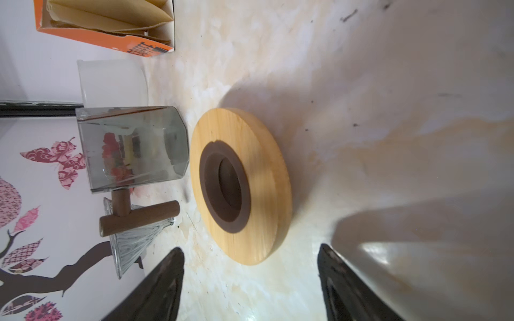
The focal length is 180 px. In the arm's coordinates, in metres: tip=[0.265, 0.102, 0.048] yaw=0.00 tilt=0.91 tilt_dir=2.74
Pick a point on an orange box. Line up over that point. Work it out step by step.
Orange box: pixel (134, 45)
Spot straight below the gripper: (263, 245)
Gap right in the image ≈ -0.202 m
Gap up in the image ≈ 0.153 m
Image right, in the arm's axes = (cos(yaw), sin(yaw)) = (cos(0.00), sin(0.00)) = (1.000, 0.000)
Image up, in the arm's axes = (-sin(yaw), cos(yaw)) = (0.000, 1.000)
Move = gap right × image right + gap up × image up = -0.202 × (1.000, 0.000) + 0.153 × (0.000, 1.000) = (-0.202, 0.153) m
Target = tip + move = (0.265, 0.102) + (-0.202, 0.153) = (0.063, 0.255) m
Length of the move = √((-0.202)² + 0.153²) = 0.253 m
Lined up before moving (within 0.02 m)? 0.253 ≥ 0.02, so no
